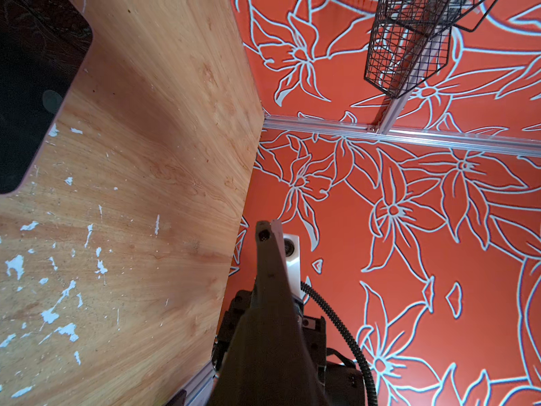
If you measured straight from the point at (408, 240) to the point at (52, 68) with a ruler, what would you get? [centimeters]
80.7 cm
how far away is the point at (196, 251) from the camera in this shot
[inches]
18.1 in
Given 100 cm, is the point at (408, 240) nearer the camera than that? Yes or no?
yes
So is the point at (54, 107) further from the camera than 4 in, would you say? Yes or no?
yes
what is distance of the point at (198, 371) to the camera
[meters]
0.065 m
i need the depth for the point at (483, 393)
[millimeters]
596 mm
